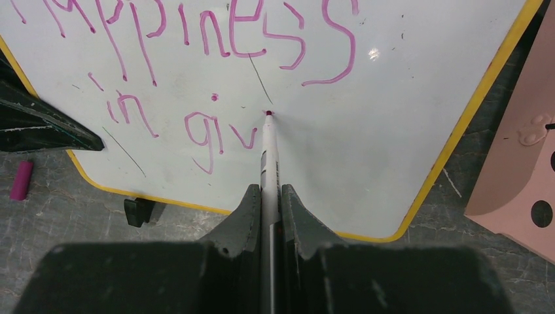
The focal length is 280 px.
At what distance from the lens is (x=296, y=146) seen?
201 mm

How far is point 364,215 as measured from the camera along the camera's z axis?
0.750ft

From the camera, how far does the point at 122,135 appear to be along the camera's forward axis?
0.23m

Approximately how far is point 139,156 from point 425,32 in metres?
0.22

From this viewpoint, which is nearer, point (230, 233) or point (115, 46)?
point (230, 233)

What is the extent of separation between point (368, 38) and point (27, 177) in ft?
1.20

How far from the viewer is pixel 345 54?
157mm

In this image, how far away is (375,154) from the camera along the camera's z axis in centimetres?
19.1

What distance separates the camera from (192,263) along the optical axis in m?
0.04

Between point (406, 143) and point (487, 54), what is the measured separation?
0.208ft

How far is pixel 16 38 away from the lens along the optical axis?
0.615 feet

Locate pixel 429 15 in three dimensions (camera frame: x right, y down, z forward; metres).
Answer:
(0.075, -0.070, 0.137)

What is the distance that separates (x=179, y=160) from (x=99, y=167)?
8.5cm

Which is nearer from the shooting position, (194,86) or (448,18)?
(448,18)

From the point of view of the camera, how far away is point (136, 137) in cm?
22.7

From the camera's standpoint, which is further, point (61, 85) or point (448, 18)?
point (61, 85)

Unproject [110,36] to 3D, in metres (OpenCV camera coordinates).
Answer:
(-0.099, -0.073, 0.168)
